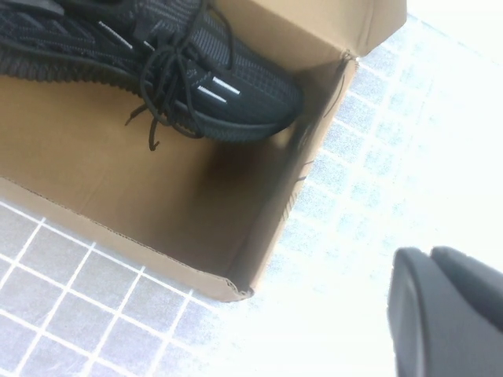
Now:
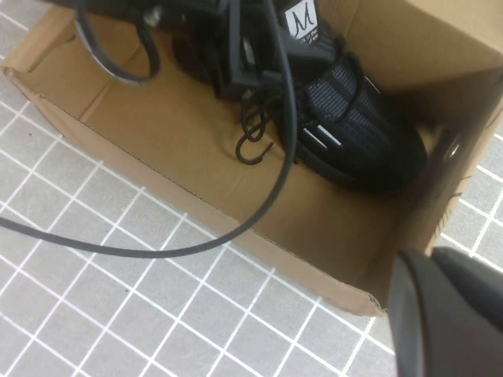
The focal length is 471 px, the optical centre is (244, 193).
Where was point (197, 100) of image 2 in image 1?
[50, 97]
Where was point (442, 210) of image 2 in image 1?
[289, 195]
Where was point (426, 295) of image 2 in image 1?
on the gripper
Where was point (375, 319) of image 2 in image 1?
[242, 303]
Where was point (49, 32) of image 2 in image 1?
out of view
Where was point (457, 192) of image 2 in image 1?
[301, 176]
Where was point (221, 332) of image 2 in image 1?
[90, 338]
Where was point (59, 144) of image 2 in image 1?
out of view
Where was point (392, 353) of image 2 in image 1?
[262, 334]
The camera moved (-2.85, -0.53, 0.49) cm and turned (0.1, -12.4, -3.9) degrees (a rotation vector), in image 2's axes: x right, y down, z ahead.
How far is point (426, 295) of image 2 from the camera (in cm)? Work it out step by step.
Same point in image 1: it moves with the camera, so can't triangulate
Estimated depth ~ 9.2 cm
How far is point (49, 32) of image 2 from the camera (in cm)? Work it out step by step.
Same point in image 1: out of view, so can't triangulate
Estimated depth ~ 35.3 cm
